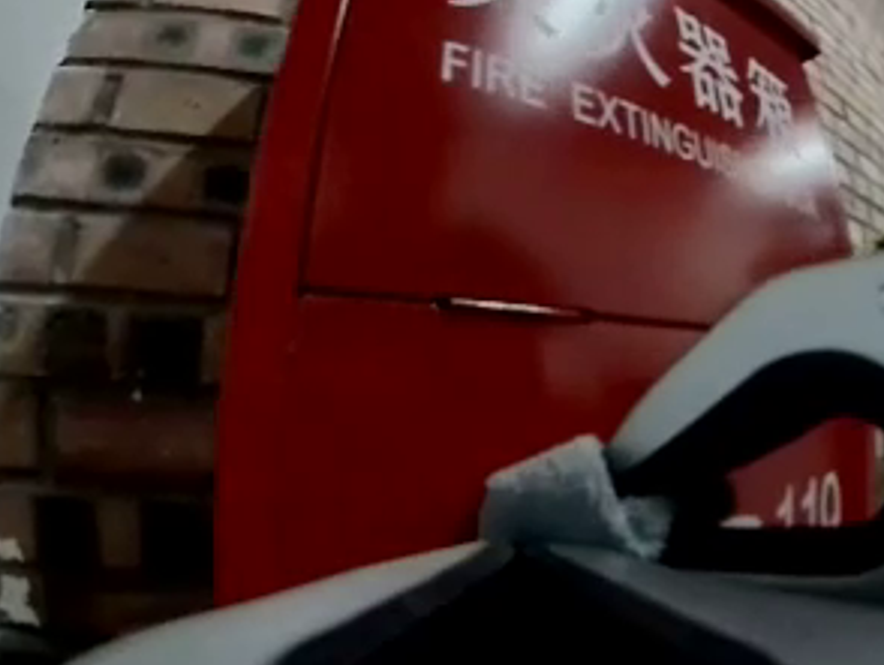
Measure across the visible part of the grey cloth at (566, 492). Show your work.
Physical size: about 4.4 cm
Opposite edges: (484, 485), (658, 500)
Size in pixels = sqrt((658 - 484)^2 + (500 - 485)^2) = 175 px
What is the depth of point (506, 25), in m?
0.157
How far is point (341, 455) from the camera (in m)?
0.112
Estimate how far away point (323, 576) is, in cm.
10.4
